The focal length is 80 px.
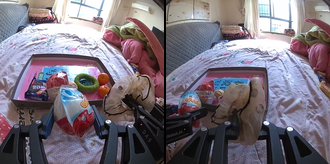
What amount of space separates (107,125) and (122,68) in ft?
1.425

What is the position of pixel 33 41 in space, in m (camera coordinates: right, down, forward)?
(-0.320, -0.285, 0.401)

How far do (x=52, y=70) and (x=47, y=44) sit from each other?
0.260 meters

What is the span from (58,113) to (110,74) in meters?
0.241

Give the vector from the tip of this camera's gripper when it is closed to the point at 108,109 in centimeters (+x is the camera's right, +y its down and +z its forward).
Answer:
(6.3, 0.7, 0.2)

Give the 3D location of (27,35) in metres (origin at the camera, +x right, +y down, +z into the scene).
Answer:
(-0.462, -0.424, 0.468)

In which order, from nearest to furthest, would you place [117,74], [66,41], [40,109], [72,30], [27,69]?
[40,109]
[27,69]
[117,74]
[66,41]
[72,30]

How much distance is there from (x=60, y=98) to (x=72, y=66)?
0.759ft

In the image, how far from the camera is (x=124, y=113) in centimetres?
12.2

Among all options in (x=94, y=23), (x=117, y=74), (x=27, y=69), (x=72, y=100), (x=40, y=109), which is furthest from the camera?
(x=94, y=23)

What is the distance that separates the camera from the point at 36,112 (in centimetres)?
15.0

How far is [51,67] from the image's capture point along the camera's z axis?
277 millimetres

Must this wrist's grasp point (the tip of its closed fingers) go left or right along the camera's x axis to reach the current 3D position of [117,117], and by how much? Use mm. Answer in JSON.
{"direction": "right", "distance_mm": 83}

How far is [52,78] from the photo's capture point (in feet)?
0.529

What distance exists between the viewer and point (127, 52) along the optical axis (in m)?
0.585

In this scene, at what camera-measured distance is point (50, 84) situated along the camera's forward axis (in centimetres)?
15.8

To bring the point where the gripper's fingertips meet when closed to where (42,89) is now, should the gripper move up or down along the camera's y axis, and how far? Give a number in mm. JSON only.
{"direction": "up", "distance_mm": 25}

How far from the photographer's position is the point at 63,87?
0.104 meters

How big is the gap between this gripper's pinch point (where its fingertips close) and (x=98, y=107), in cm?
9.8

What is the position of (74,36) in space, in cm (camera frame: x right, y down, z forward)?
(-5.2, -39.4, 59.2)

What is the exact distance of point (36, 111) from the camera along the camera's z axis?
152 millimetres

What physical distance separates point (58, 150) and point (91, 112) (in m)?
0.124

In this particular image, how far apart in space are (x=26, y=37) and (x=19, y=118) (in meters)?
0.641

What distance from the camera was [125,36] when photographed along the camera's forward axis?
2.202ft

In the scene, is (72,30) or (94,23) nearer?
(72,30)

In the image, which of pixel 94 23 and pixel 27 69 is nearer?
pixel 27 69
